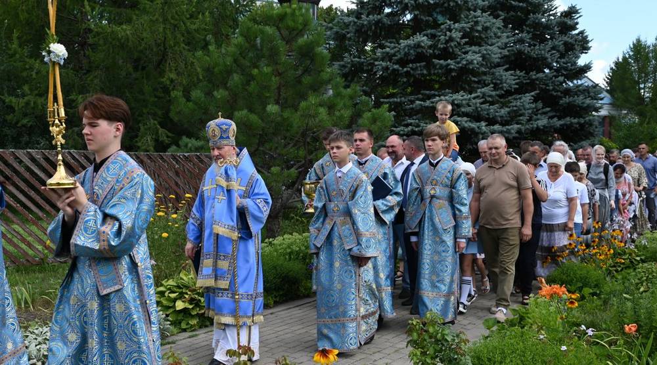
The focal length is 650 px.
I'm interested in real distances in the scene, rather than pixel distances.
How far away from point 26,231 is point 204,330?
4271 mm

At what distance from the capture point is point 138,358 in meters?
3.55

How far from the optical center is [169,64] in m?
18.4

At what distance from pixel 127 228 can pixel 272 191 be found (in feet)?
24.4

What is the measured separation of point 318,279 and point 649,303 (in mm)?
2823

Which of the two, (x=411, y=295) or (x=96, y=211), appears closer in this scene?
(x=96, y=211)

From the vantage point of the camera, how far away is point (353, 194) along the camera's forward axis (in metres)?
6.04

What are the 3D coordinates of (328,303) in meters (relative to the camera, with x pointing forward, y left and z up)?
(5.96, 0.00, -1.12)

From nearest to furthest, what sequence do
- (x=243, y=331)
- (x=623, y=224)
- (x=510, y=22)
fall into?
(x=243, y=331) < (x=623, y=224) < (x=510, y=22)

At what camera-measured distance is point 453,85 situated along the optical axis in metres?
15.0

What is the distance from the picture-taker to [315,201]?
6.24 meters

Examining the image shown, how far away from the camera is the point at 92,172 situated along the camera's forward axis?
368cm

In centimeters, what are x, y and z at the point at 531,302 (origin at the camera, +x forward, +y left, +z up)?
(539, -169, -100)

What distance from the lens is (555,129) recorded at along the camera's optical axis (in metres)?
18.0

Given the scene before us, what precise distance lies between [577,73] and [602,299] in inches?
522

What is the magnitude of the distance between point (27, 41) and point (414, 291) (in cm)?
1697

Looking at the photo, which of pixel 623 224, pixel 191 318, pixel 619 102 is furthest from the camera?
pixel 619 102

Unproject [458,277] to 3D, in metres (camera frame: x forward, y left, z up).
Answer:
(7.05, -1.42, -1.03)

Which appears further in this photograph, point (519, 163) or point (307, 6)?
point (307, 6)

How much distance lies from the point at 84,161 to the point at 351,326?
6400mm

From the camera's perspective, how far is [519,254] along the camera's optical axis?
785cm

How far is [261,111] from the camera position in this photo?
10781 millimetres

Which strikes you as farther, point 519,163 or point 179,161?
point 179,161
